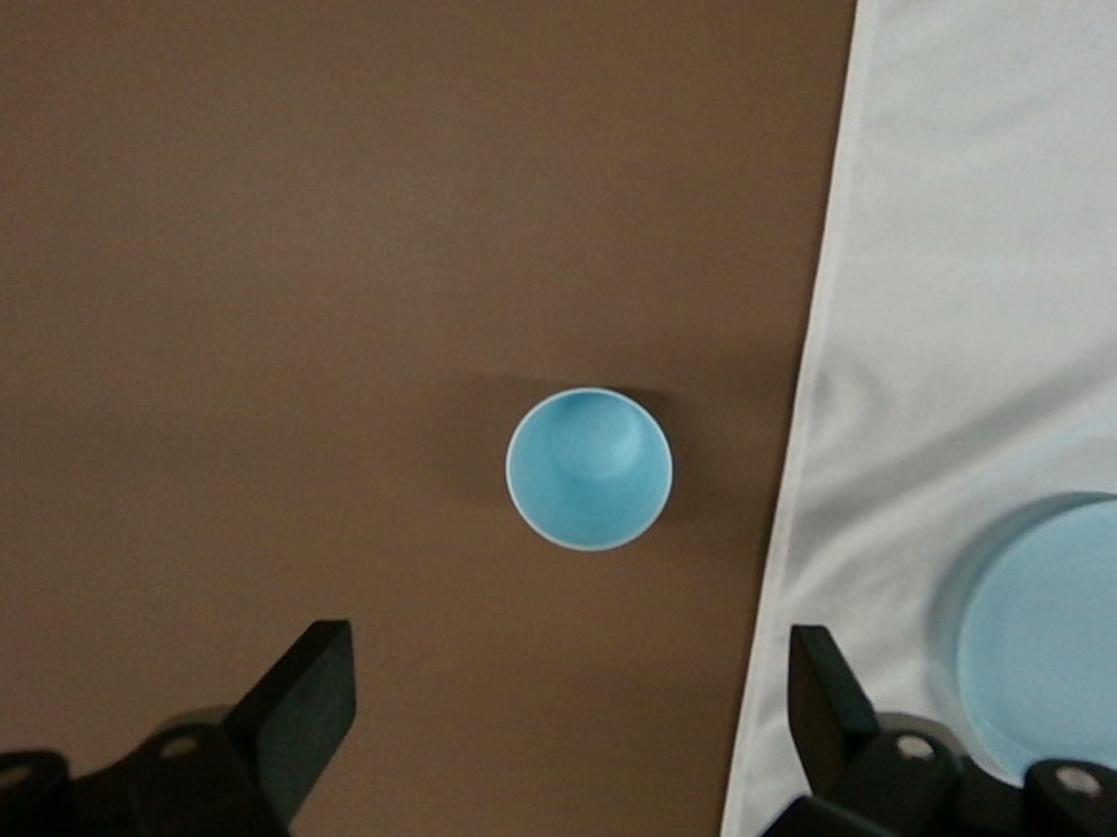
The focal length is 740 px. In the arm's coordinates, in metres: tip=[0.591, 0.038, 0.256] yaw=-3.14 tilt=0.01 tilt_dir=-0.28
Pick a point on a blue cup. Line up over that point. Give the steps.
Blue cup: at (587, 463)
Spot straight below the gripper: (604, 457)
Offset right in the picture ≈ -0.011 m
Offset up in the picture ≈ -0.004 m
Picture right, in the arm's axes = (cos(yaw), sin(yaw)) = (cos(-3.14), sin(-3.14)) = (-1.000, -0.002)
Picture up, in the arm's axes = (-sin(yaw), cos(yaw)) = (0.002, -1.000)
Move = offset right * picture right + offset up * picture up = -0.011 * (-1.000, -0.002) + (-0.004) * (0.002, -1.000) = (0.011, 0.004) m
Goal = tip + move = (0.591, 0.038) + (0.011, 0.004) = (0.602, 0.042) m
Distance to move = sqrt(0.011^2 + 0.004^2) = 0.012 m
Lined up before moving (within 0.02 m)? 0.012 < 0.02, so yes
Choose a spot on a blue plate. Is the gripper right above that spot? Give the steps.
Blue plate: at (1089, 660)
Spot straight below the gripper: (604, 457)
Offset right in the picture ≈ 0.285 m
Offset up in the picture ≈ -0.129 m
Picture right, in the arm's axes = (cos(yaw), sin(yaw)) = (cos(-3.14), sin(-3.14)) = (-1.000, -0.002)
Picture up, in the arm's axes = (-sin(yaw), cos(yaw)) = (0.002, -1.000)
Move = offset right * picture right + offset up * picture up = 0.285 * (-1.000, -0.002) + (-0.129) * (0.002, -1.000) = (-0.285, 0.128) m
Goal = tip + move = (0.591, 0.038) + (-0.285, 0.128) = (0.306, 0.166) m
Distance to move = sqrt((-0.285)^2 + 0.128^2) = 0.312 m
Lined up (within 0.02 m)? 0.312 >= 0.02, so no
